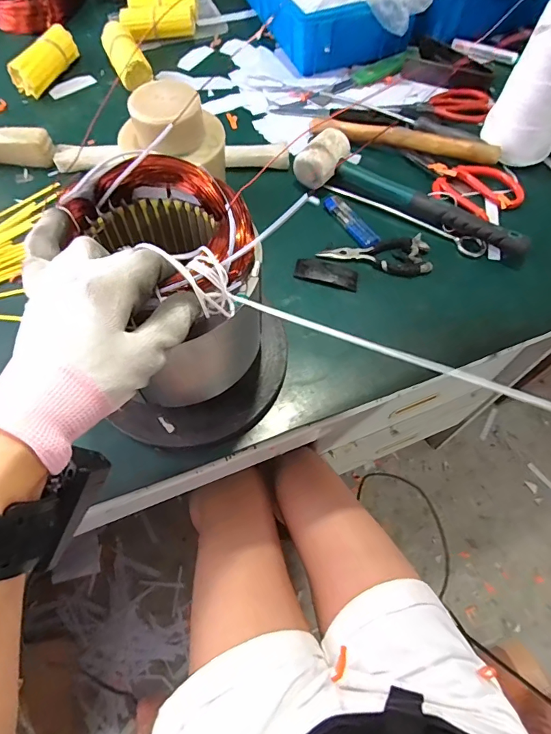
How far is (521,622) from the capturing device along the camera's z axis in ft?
3.10

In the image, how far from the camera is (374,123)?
0.58 meters

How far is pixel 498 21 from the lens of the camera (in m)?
0.63

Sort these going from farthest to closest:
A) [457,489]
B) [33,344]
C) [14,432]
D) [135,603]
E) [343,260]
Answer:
[457,489] → [135,603] → [343,260] → [33,344] → [14,432]

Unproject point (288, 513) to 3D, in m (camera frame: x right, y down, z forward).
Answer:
(0.018, 0.203, 0.589)

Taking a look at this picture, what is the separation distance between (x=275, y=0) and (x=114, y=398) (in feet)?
2.26

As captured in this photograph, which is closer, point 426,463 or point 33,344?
point 33,344

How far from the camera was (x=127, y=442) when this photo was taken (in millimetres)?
391

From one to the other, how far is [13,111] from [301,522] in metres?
0.71

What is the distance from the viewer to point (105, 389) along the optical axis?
0.21m

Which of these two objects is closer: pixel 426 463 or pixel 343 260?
pixel 343 260

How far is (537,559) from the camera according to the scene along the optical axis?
1018mm

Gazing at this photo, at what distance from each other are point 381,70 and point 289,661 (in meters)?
0.79

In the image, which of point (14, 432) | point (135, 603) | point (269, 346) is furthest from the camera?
point (135, 603)

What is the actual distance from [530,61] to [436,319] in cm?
31.6

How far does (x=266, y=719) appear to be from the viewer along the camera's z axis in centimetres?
42.1

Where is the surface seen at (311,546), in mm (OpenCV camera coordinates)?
(48, 238, 566)

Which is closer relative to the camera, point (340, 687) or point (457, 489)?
point (340, 687)

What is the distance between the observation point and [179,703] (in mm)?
447

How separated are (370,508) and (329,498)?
0.51 meters

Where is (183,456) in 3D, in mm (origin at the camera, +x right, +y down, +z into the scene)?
(-85, 83, 396)

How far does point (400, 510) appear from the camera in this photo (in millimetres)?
1055

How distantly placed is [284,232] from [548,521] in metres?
1.03
